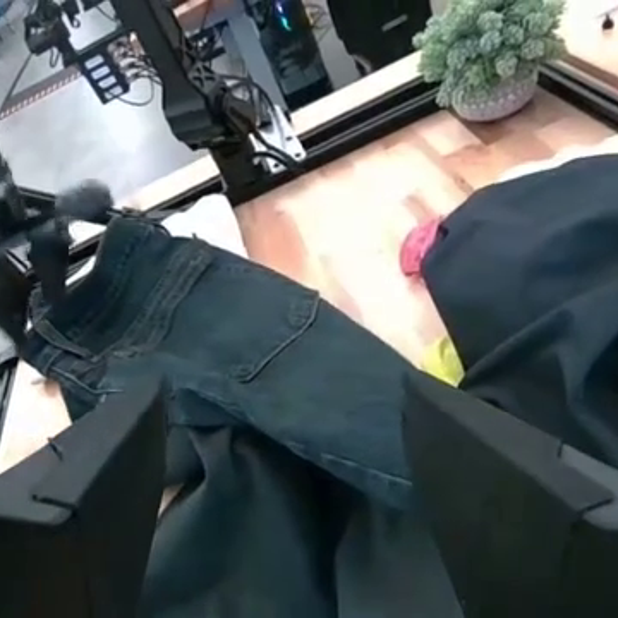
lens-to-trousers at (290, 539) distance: 355 millimetres
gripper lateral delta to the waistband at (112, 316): 132 millimetres left
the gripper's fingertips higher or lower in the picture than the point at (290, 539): higher
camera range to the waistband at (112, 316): 503 millimetres
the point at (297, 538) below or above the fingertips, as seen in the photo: below
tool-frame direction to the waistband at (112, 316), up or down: down
